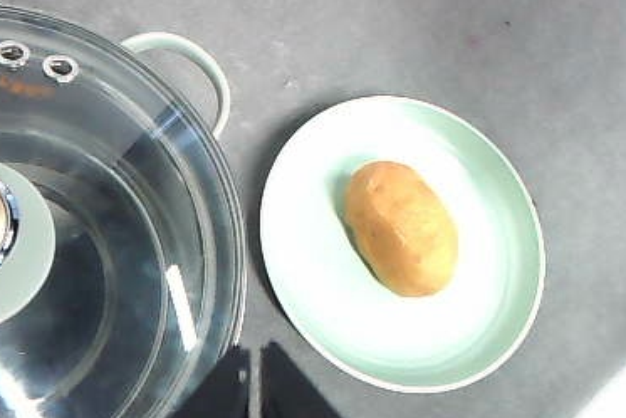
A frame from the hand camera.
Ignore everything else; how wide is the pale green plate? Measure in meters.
Maybe 0.208 m.
